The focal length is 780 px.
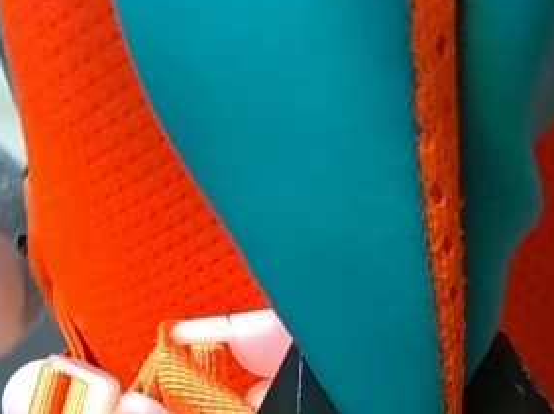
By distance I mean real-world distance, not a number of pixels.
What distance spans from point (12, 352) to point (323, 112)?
26.5 cm

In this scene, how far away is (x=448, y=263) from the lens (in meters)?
0.08

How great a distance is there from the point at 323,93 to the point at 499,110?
18 millimetres

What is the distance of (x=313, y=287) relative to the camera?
8.9 centimetres

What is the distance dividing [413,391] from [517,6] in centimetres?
4.2

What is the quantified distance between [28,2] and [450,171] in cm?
9.3

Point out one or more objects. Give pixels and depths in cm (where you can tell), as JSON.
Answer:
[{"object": "teal padded strap", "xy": [301, 114], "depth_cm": 8.4}, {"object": "buckle", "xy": [63, 407]}]

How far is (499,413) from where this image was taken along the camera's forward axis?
92 millimetres

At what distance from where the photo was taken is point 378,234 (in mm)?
85

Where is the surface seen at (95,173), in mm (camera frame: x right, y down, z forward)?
(-35, -6, 154)

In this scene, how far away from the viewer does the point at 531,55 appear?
0.252ft

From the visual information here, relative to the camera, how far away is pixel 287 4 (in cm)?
8.1

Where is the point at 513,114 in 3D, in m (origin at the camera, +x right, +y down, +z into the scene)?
(0.025, -0.010, 0.081)

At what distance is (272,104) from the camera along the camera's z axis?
0.09 m

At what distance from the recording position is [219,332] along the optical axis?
157 millimetres
